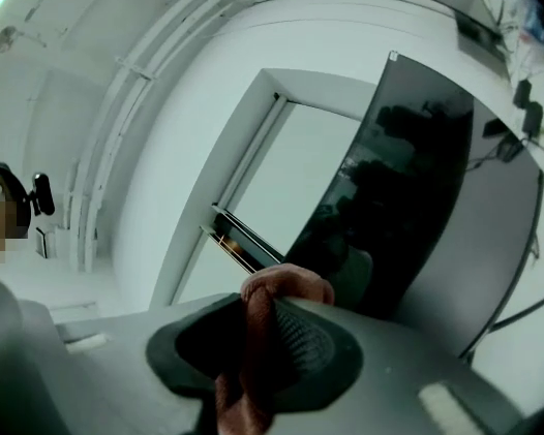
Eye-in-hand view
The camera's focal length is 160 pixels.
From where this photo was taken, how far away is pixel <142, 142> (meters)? It's about 1.087 meters away.
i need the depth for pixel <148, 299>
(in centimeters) About 78.5 centimeters.
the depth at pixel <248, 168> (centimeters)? Roughly 79.2 centimeters.
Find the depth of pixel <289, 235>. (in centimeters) I'd say 68.3 centimeters.
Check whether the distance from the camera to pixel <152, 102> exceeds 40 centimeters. Yes
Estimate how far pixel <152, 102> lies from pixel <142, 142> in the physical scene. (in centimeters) roughly 38.0 centimeters
